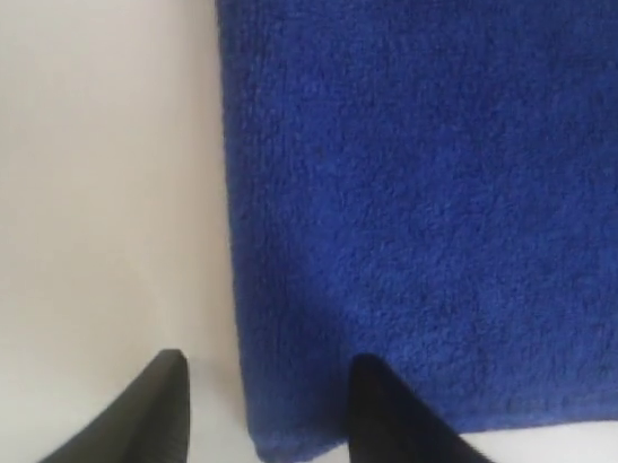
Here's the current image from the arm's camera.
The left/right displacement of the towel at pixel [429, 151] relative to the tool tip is four centimetres to the right.
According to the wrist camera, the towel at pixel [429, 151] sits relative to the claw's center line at five centimetres up.
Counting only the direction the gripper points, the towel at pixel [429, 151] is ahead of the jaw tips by two centimetres.
